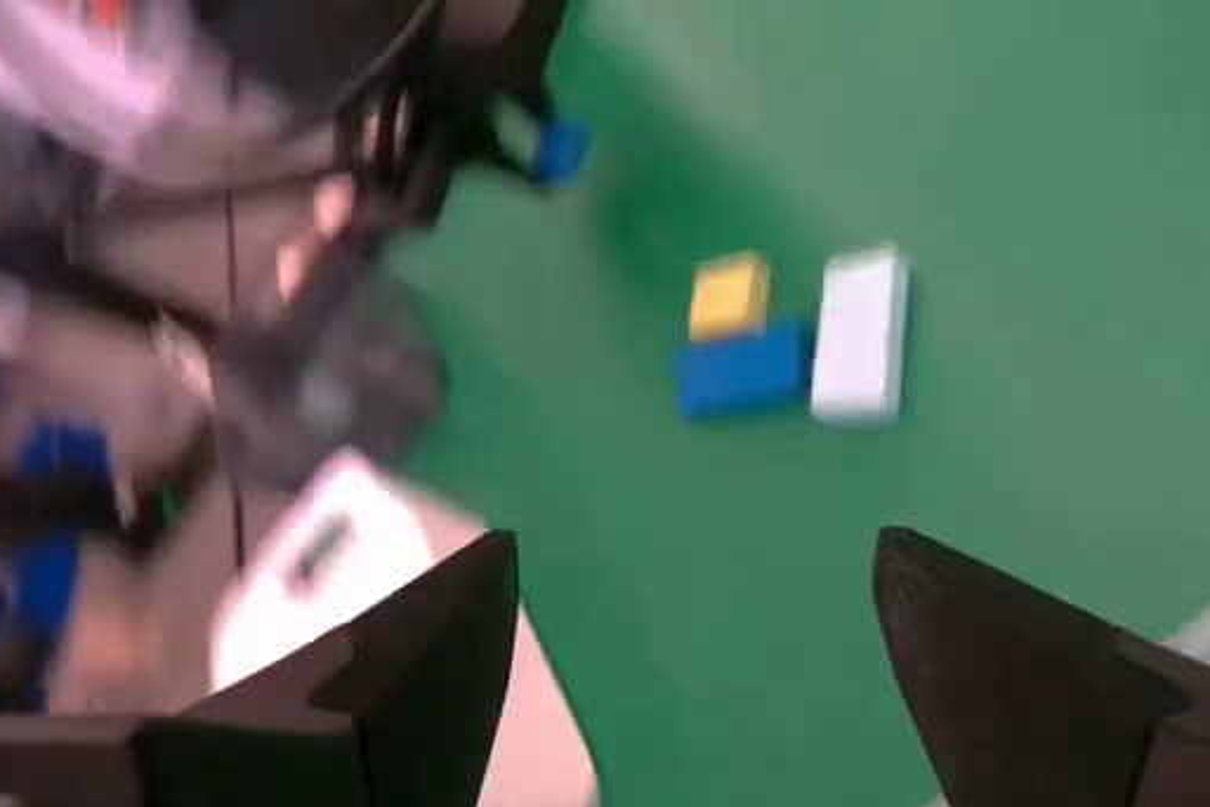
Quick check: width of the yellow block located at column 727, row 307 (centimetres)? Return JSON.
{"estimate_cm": 3.2}
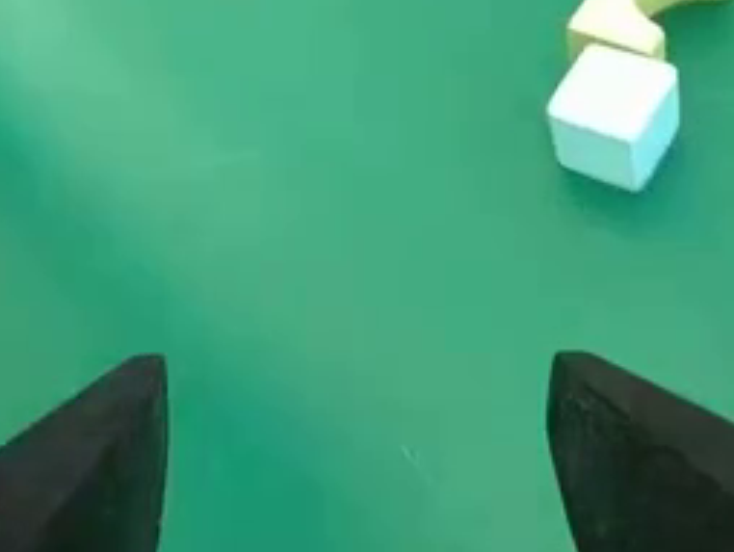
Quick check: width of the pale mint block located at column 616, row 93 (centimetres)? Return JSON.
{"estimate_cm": 4.1}
